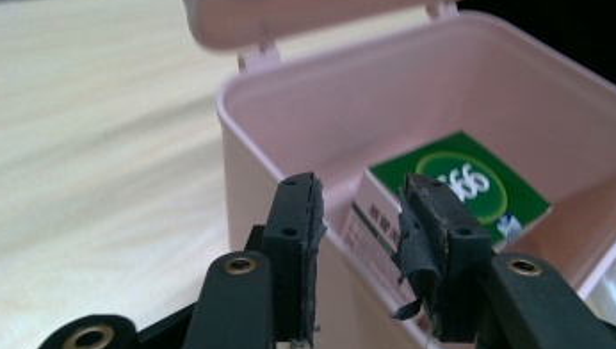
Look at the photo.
**Question:** depth from camera for point [59, 41]
[m] Reply in plain English.
**Answer:** Maybe 0.394 metres.

**Question:** For this image, determine the depth of point [577, 203]. [m] Reply in plain English.
**Answer:** 0.257 metres or so.

**Question:** Let me know the depth of point [458, 184]. [m] Reply in plain English.
**Answer:** About 0.224 metres from the camera.

**Question:** how far away is point [565, 139] from the camera in this shot
[m] Reply in plain English.
**Answer:** Roughly 0.254 metres from the viewpoint.

**Question:** Point [234, 107] is how far from the camera, in m? Reply in plain English.
**Answer:** Somewhere near 0.185 metres.

**Question:** Quick one: depth of point [449, 64], in m? Reply in plain English.
**Answer:** 0.284 metres from the camera.

**Question:** I'm wondering how far point [565, 139] is from point [449, 64]. [m] Reply in plain English.
**Answer:** I'd say 0.096 metres.

